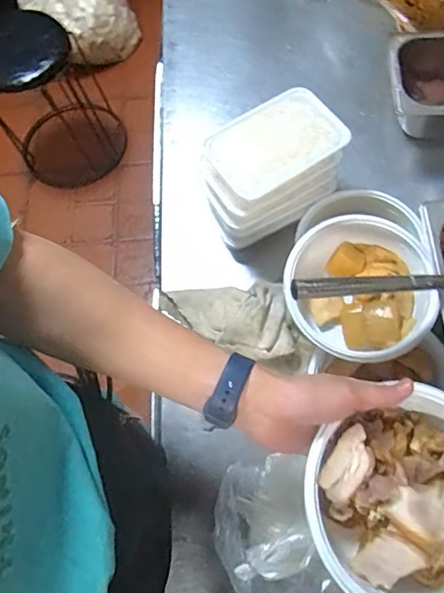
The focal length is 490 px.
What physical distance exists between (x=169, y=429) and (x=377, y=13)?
2.503 feet

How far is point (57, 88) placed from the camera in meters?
1.620

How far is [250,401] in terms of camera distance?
0.407 meters

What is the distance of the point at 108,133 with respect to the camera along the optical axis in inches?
67.93

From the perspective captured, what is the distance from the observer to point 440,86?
734 mm

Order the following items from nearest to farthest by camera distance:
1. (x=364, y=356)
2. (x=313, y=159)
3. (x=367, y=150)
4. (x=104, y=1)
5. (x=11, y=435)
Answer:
(x=11, y=435)
(x=364, y=356)
(x=313, y=159)
(x=367, y=150)
(x=104, y=1)

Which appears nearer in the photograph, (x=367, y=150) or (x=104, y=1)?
(x=367, y=150)

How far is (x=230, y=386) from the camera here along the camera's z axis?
1.329 ft

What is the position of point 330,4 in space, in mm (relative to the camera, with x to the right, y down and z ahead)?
(207, -552, 858)

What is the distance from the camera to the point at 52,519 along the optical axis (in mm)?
365

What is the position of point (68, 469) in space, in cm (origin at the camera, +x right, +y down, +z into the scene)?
(-10.6, 12.1, 38.6)

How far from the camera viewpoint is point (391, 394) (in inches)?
16.06

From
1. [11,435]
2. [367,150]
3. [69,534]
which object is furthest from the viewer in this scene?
[367,150]

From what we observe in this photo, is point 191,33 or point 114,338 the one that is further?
point 191,33

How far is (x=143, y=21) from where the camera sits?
1.957 m

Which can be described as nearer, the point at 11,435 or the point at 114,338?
the point at 11,435

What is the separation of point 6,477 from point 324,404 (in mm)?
221

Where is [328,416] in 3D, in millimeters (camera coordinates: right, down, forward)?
(89, 95, 401)

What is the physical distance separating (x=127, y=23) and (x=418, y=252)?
1.728m

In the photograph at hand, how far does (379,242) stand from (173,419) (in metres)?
0.332

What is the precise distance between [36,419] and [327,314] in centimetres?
34.4

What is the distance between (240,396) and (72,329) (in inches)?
5.64

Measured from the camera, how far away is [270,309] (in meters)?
0.611
